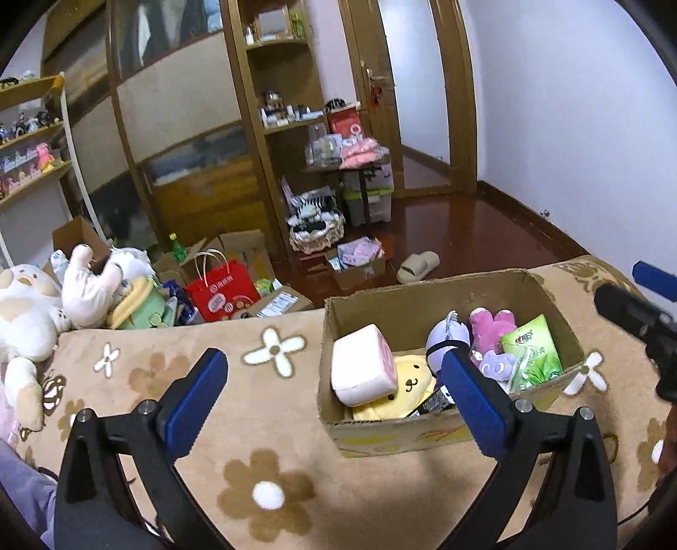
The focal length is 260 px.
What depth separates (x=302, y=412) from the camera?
0.922 ft

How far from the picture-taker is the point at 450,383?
0.323 feet

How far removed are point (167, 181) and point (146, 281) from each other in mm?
757

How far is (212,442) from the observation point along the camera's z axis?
0.252 meters

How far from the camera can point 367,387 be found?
0.682 ft

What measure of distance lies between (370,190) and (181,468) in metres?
1.451

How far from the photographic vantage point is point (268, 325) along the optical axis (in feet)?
1.341

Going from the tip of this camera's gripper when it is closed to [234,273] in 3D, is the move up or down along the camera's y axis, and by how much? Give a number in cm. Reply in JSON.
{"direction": "up", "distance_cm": 4.5}

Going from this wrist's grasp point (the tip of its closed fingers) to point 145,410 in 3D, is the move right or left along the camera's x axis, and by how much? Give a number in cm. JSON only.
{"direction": "left", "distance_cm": 6.0}

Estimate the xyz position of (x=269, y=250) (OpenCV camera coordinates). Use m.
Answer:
(-0.355, -0.138, 1.378)

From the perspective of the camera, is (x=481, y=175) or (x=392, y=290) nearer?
(x=392, y=290)

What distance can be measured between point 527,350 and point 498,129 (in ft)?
6.303

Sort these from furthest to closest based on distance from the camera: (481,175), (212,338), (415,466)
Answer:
(481,175), (212,338), (415,466)

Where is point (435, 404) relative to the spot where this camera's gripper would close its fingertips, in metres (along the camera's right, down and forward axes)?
(0.083, 0.071, 0.054)

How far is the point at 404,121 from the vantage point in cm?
158.5

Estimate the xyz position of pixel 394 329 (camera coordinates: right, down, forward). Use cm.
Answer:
(7.1, 6.3, 30.1)

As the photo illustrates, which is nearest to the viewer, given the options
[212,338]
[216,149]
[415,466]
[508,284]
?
[415,466]

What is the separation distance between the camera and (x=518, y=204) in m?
1.432

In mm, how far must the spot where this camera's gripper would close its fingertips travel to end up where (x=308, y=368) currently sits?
222

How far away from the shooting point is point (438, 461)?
0.202 metres

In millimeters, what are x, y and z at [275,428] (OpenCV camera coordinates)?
(-71, 180, 267)

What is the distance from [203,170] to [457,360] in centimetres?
140.3

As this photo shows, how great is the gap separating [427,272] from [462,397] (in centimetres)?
108.4

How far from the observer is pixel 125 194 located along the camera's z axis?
3.685ft

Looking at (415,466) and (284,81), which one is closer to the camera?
(415,466)

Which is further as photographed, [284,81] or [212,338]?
[284,81]

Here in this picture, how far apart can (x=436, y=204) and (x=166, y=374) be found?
6.179 feet
